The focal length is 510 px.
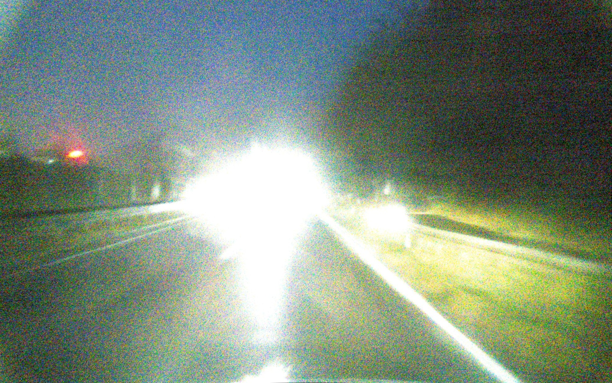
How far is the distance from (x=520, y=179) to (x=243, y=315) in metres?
9.51

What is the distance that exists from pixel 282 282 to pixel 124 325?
3147 millimetres

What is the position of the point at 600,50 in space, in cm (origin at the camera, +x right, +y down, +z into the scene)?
(617, -279, 1096)

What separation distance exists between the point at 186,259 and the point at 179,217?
1616 cm

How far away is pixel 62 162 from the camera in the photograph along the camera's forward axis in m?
16.0

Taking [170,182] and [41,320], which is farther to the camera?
[170,182]

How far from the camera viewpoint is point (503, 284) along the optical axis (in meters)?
8.09

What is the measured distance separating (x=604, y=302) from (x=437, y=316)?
192 cm

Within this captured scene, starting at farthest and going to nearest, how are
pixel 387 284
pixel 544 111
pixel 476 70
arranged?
pixel 476 70
pixel 544 111
pixel 387 284

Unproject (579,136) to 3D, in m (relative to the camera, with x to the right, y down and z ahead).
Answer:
(6.92, -1.28, 13.25)

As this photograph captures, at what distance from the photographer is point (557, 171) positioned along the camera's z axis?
11.9 metres

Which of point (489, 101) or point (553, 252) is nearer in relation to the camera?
point (553, 252)

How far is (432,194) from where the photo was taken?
17.5m

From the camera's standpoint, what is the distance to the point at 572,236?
8429mm

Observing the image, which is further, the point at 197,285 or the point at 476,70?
the point at 476,70

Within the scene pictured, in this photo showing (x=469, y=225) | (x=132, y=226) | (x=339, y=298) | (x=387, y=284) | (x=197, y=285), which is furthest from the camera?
(x=132, y=226)

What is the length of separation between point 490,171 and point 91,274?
12.2 metres

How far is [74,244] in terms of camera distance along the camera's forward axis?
13782 millimetres

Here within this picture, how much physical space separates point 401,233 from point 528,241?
309 inches

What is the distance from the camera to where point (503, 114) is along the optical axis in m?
17.4

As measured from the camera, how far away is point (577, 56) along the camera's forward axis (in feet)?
39.7

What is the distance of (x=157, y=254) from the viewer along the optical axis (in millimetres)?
12383

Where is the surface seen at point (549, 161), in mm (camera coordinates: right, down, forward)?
(6283, -685, 13551)
